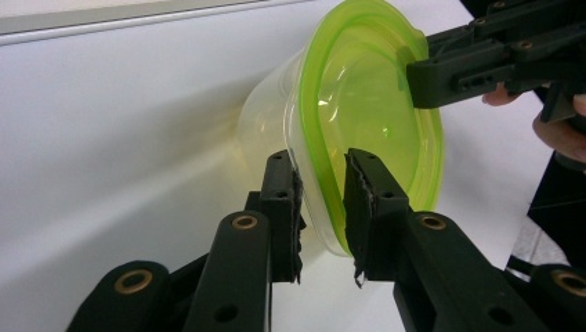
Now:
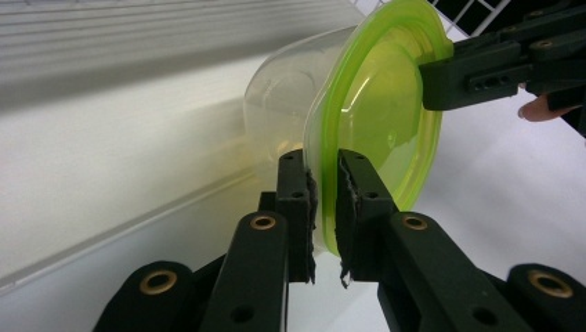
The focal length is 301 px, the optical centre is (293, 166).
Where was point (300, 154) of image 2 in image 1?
moved
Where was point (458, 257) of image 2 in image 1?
on the gripper
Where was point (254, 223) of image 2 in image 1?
on the gripper
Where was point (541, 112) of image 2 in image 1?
moved
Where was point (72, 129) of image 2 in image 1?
out of view
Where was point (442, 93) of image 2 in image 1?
moved
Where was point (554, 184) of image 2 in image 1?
hidden
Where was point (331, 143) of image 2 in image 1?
moved
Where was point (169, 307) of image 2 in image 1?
on the gripper
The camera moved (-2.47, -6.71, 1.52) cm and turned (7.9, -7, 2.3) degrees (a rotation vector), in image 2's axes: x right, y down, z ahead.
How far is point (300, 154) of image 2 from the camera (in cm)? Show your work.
Same point in image 1: it moved, so can't triangulate
Estimated depth ≈ 11.1 cm
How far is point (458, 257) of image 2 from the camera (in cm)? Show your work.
Same point in image 1: it moves with the camera, so can't triangulate
Estimated depth ≈ 5.9 cm
